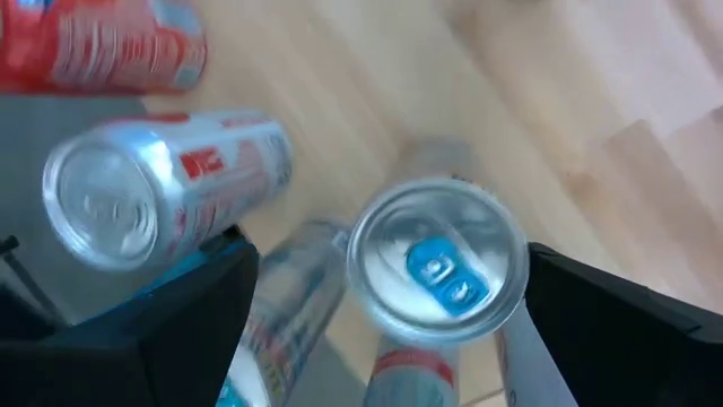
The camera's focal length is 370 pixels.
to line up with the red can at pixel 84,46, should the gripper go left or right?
left
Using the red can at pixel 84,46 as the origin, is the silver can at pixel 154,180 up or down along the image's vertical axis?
down
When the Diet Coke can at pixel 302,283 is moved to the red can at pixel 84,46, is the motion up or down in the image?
up
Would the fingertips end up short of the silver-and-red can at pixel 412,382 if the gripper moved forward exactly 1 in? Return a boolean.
true
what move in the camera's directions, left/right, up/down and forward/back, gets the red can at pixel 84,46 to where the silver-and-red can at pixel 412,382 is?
right by 6.0 in, down by 6.7 in, forward by 1.9 in
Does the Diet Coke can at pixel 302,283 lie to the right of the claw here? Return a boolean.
false
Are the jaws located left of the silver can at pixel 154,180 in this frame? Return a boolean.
false
